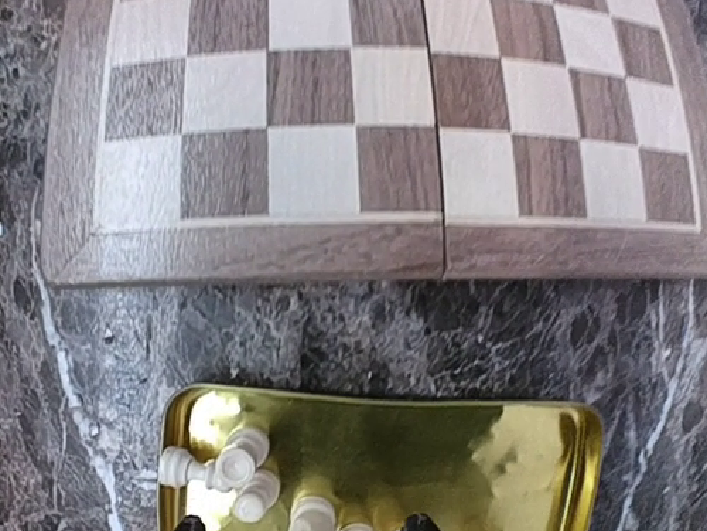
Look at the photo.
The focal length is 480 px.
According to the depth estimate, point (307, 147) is 159mm from the camera.
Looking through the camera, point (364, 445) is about 176mm away.
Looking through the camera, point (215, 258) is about 154mm away.
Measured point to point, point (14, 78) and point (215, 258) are 141mm apart.
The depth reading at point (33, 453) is 165mm.
